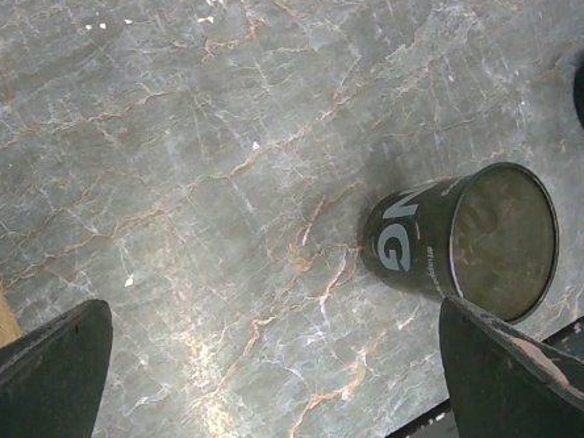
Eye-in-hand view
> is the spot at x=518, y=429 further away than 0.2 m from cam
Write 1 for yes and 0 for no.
0
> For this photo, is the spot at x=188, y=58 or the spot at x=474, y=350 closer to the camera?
the spot at x=474, y=350
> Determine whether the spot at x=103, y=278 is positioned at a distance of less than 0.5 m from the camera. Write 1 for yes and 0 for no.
1
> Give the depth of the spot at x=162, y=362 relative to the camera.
about 0.306 m
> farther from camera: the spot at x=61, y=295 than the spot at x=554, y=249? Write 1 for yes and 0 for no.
0
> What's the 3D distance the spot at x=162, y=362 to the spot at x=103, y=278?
about 0.057 m
